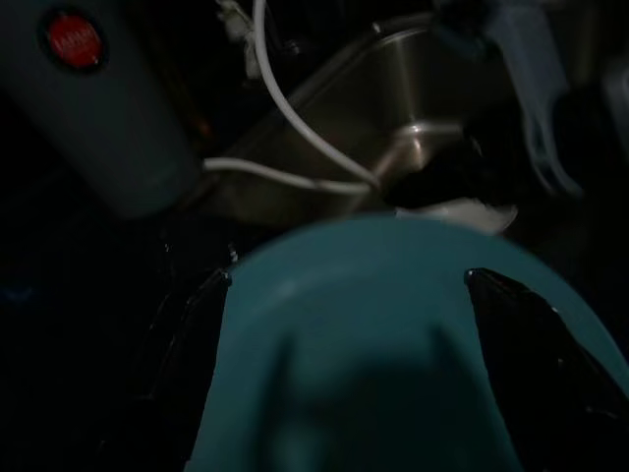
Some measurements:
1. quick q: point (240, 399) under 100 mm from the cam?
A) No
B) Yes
A
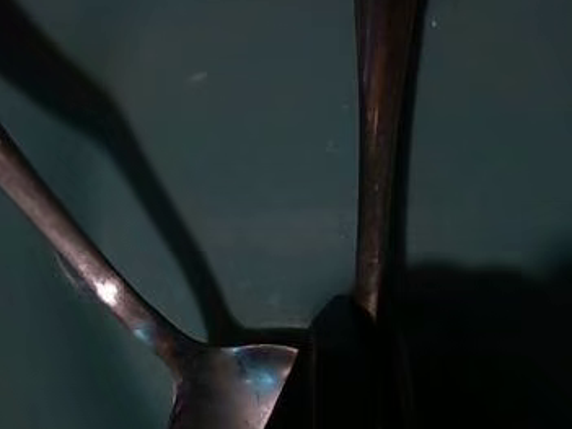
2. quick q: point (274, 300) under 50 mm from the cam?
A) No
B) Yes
A
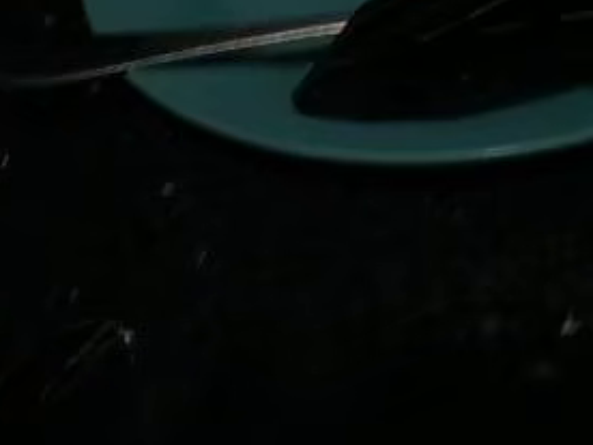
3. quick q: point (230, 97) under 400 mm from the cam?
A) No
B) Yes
B
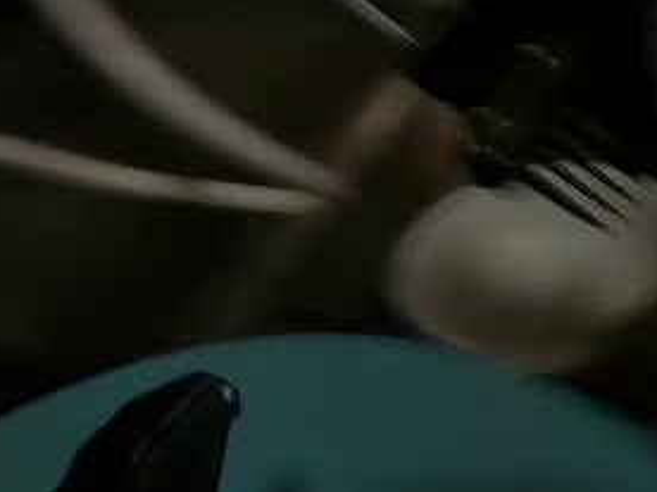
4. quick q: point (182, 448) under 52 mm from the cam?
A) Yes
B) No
B
